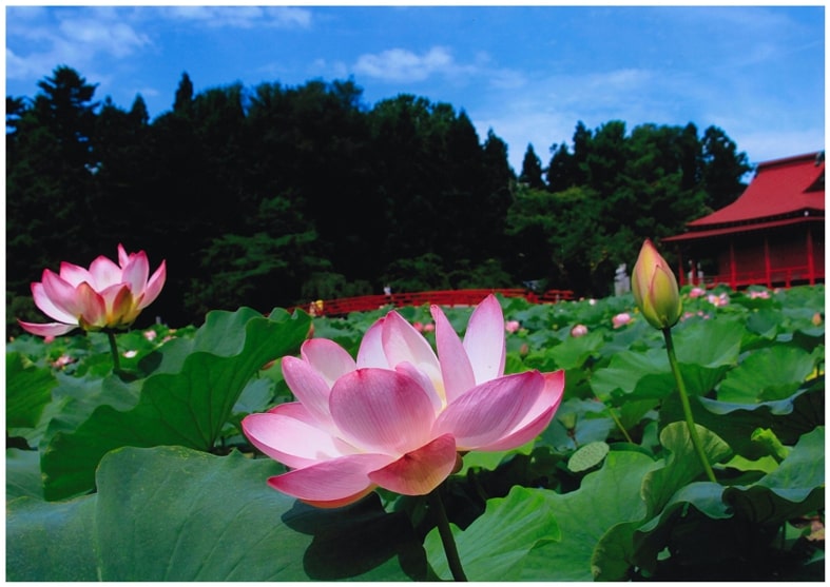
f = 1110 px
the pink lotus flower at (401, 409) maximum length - 24.2 centimeters
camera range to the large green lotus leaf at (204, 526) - 91.1 centimeters
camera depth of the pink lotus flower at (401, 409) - 84.0 centimeters
